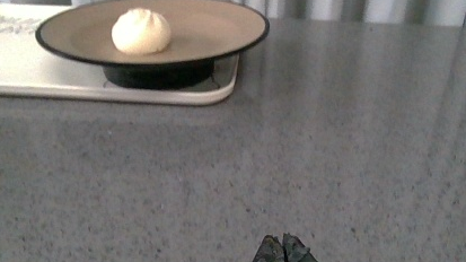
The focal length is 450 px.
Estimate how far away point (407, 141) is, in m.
0.36
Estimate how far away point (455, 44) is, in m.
0.58
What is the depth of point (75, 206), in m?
0.28
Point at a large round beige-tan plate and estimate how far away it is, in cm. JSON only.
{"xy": [209, 28], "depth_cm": 50.8}
